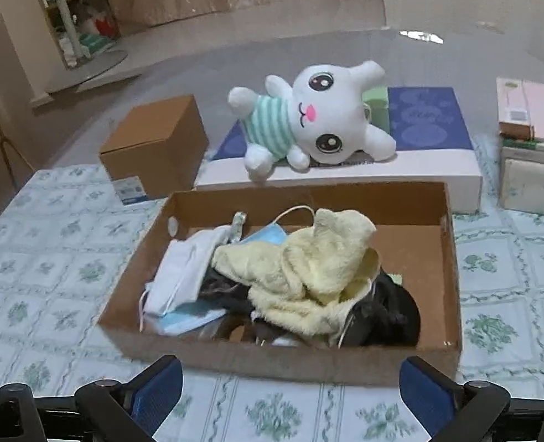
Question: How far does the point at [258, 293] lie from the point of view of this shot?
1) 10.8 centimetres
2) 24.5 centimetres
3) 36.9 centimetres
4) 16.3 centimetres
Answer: 3)

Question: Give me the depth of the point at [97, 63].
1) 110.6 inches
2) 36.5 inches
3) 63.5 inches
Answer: 3)

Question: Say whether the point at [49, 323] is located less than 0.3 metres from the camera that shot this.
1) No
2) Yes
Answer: 1)

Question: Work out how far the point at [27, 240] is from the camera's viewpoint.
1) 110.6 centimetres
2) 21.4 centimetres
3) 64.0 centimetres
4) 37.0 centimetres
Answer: 3)

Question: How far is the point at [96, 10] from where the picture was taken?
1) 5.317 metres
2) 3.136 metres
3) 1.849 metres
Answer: 3)

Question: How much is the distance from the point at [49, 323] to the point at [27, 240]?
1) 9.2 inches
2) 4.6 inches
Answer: 1)

